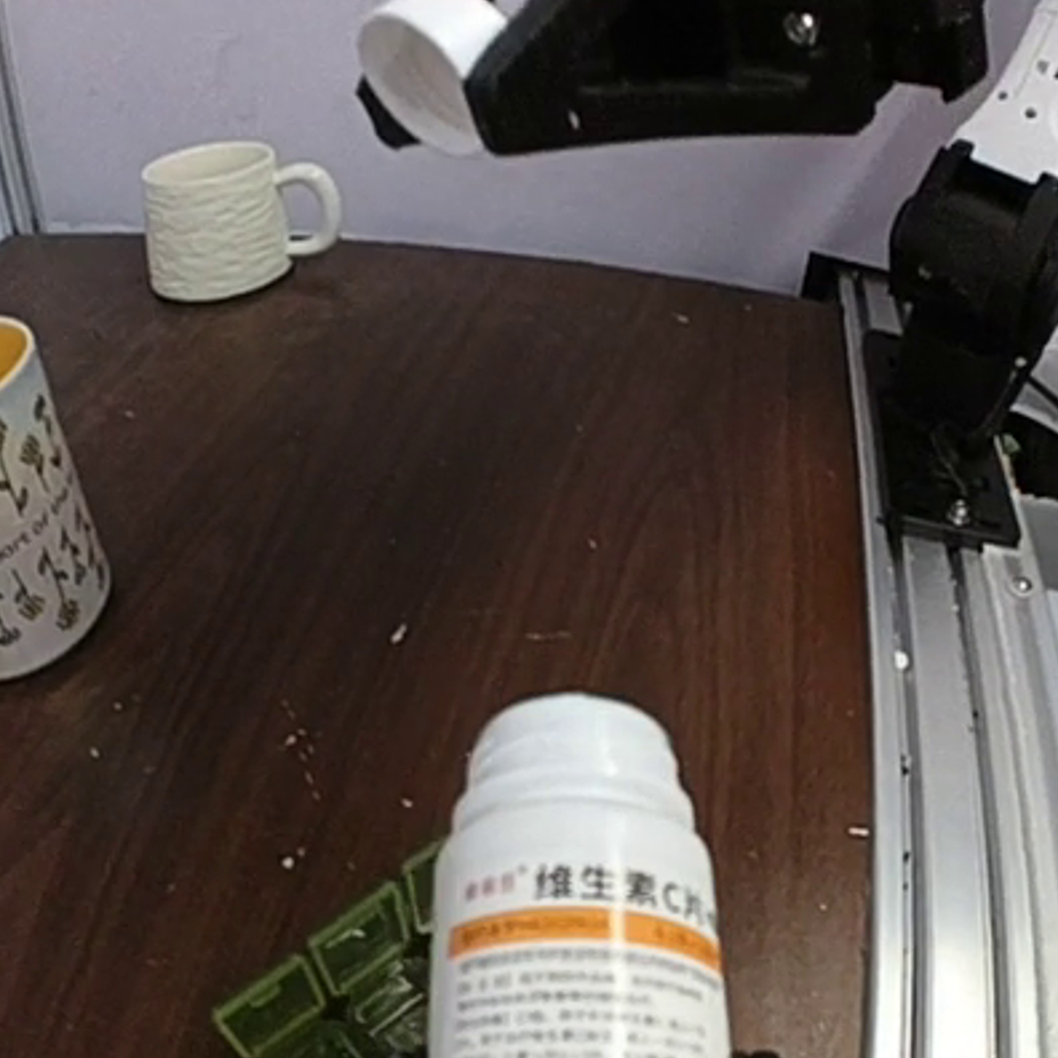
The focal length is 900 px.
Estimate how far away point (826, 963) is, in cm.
25.8
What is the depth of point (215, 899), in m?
0.26
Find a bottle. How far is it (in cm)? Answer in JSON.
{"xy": [578, 1053], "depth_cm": 7.4}
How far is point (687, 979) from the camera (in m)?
0.08
